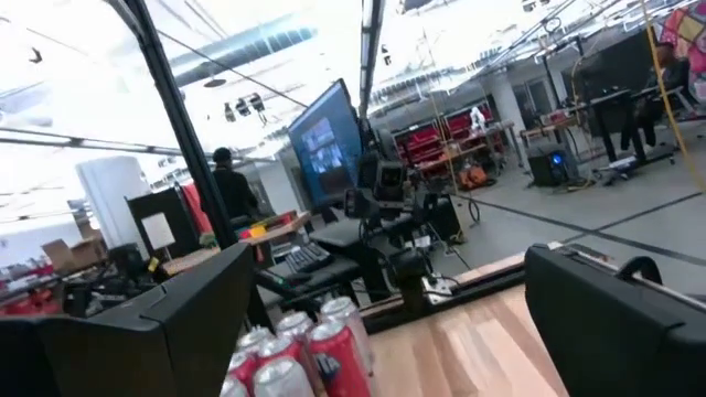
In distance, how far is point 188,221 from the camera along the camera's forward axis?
2.900m

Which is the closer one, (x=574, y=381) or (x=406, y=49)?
(x=574, y=381)

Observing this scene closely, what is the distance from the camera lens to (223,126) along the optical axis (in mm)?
4923

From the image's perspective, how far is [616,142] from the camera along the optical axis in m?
4.237

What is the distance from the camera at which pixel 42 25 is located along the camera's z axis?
10.297 feet

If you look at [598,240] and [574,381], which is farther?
[598,240]

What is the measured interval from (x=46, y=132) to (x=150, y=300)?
4.809 m

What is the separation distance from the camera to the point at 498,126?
5353 mm

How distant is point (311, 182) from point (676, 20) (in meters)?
4.747

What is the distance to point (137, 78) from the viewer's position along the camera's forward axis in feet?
12.939

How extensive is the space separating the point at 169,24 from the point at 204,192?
12.941 feet

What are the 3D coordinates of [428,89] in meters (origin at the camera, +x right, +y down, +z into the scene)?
(1.101, -1.683, 5.376)

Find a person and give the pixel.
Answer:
(225, 181)

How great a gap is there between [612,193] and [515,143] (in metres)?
2.060

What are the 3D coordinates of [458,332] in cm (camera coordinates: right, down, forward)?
(19.8, 25.5, 68.2)

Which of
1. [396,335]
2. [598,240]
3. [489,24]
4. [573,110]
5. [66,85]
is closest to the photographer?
[396,335]

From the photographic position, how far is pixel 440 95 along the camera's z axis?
545.3 cm

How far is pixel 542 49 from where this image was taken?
17.003 feet
